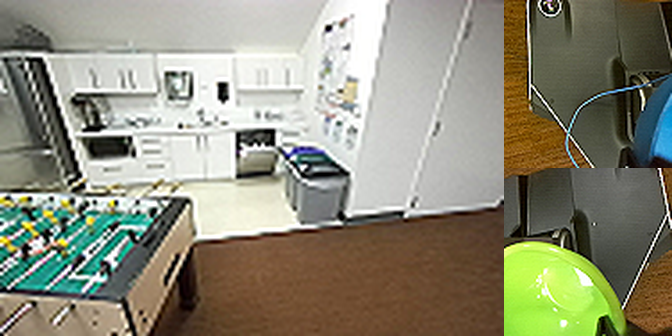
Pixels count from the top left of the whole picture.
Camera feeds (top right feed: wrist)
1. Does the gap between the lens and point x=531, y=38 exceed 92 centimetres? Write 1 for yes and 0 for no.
0
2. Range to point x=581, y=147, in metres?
~0.373 metres
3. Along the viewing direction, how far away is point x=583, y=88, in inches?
~15.5 inches
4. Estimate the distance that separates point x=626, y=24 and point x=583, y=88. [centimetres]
~24.9 centimetres
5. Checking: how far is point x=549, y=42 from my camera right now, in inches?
~16.1 inches
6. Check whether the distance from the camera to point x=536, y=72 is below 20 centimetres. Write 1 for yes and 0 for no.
0
